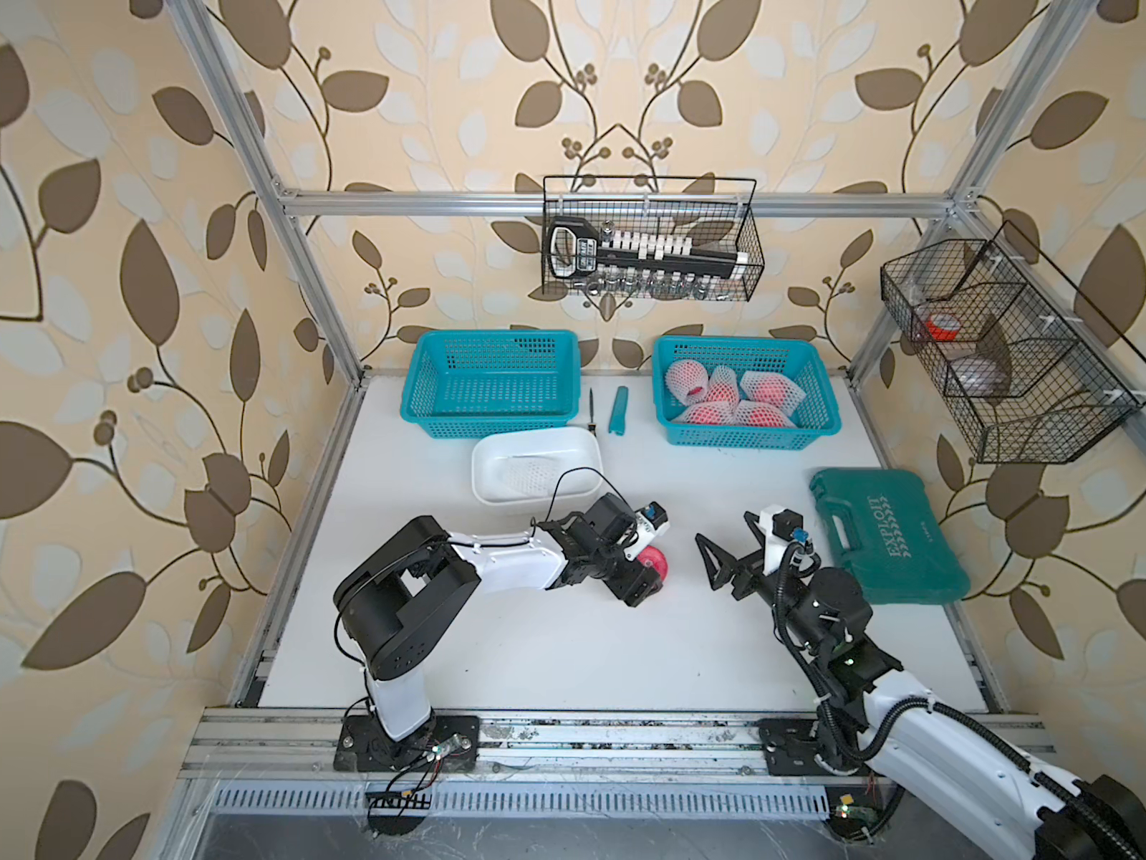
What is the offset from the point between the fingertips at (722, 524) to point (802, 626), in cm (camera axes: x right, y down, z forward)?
6.7, 10.6, -12.7
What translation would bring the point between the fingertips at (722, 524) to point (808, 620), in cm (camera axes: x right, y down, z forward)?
6.1, 8.7, -15.7
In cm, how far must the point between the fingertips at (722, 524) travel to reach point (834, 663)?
23.2
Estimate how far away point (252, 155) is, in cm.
86.3
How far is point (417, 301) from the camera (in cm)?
112.3
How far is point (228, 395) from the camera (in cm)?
84.8
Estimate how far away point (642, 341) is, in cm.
119.1
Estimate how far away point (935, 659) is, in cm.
83.8
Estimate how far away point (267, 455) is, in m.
0.949
